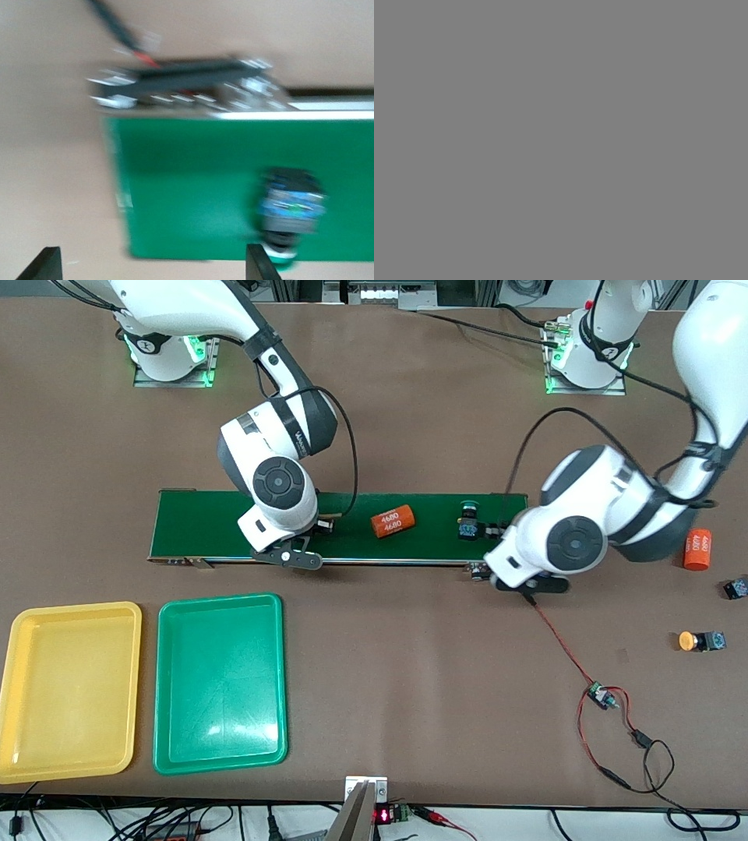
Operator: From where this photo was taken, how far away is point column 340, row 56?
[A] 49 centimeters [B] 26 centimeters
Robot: B
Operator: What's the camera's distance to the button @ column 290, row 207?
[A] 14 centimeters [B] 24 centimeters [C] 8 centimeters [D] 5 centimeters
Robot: B
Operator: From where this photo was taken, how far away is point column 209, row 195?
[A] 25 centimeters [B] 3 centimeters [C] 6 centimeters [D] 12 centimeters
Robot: A
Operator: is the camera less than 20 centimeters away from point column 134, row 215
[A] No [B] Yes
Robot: A
